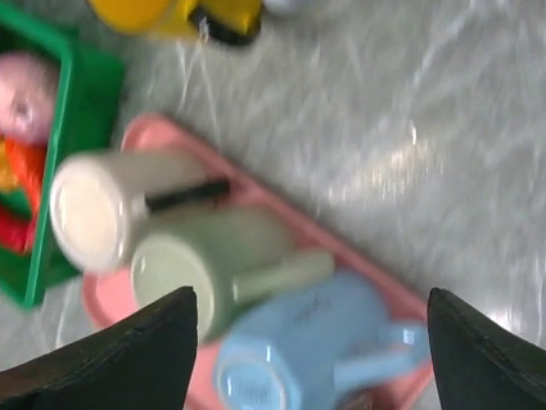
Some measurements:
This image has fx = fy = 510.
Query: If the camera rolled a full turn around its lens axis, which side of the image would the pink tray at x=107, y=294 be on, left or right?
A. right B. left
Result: B. left
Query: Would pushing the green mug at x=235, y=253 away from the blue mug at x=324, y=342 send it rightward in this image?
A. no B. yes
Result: A. no
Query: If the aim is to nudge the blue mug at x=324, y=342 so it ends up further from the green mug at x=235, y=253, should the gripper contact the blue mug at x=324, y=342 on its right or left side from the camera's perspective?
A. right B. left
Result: B. left
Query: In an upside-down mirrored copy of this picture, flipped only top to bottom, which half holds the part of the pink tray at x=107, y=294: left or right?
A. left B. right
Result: A. left
